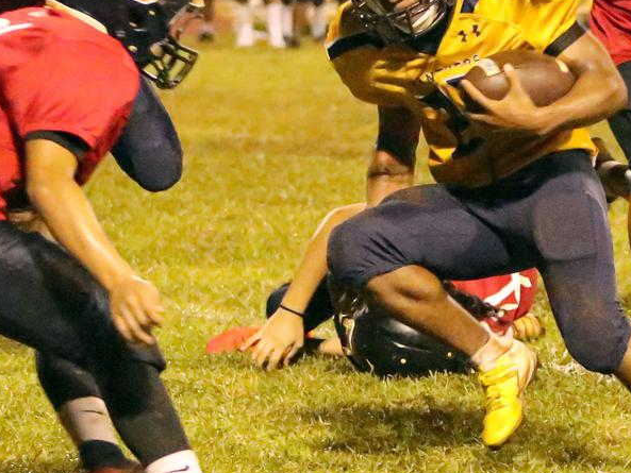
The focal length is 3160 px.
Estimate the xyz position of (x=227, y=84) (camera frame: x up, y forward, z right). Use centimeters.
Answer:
(143, 2963, -83)

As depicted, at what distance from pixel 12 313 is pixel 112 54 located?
610mm

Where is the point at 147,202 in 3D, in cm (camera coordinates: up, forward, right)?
(18, 1715, -91)

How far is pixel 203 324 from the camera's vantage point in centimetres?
1203

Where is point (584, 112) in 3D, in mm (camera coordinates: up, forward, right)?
(317, 8028, 685)

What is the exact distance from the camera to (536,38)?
8.45 meters

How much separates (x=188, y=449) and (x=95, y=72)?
0.90 m

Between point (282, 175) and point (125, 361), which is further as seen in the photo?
point (282, 175)

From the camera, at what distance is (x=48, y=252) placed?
703 centimetres

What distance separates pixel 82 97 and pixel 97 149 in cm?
20

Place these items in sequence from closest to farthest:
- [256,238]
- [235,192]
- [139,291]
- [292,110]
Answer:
1. [139,291]
2. [256,238]
3. [235,192]
4. [292,110]

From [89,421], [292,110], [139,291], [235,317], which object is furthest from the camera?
[292,110]

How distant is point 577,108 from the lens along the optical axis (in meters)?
8.01

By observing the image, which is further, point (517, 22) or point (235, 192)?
point (235, 192)

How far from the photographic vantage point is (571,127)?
8089 millimetres

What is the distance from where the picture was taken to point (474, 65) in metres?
8.13

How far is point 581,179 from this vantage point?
27.5 feet

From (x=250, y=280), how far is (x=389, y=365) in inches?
130

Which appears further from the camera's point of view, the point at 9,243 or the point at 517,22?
the point at 517,22

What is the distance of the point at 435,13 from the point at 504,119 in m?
0.49

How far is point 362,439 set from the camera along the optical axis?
8995 mm

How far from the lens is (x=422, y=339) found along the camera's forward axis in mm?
10166

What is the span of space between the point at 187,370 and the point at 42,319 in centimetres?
376
